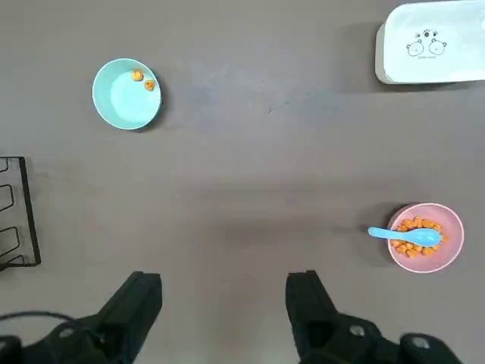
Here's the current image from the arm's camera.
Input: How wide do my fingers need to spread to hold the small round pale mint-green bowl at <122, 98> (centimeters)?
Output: About 11.8 cm
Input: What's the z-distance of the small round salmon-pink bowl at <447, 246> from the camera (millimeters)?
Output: About 551 mm
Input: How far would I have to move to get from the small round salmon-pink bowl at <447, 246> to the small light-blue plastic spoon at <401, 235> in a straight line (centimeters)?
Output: About 10.5 cm
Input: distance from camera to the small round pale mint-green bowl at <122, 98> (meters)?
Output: About 0.545 m
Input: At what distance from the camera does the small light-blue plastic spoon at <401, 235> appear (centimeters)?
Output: About 53.0 cm
